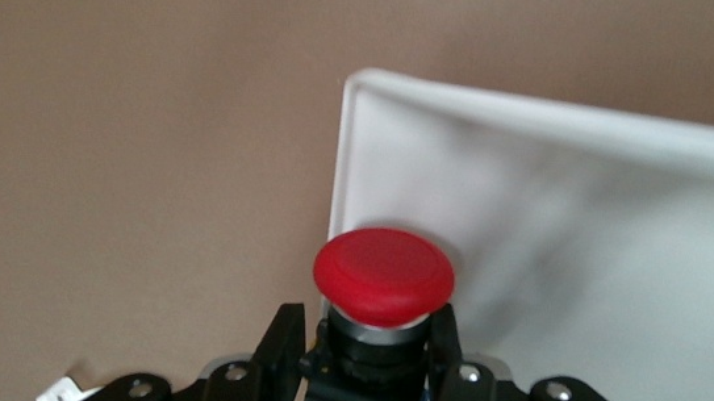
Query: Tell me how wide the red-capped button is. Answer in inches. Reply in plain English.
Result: 1.5 inches wide.
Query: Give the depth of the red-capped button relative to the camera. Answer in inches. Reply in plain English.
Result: It's 5.4 inches away.
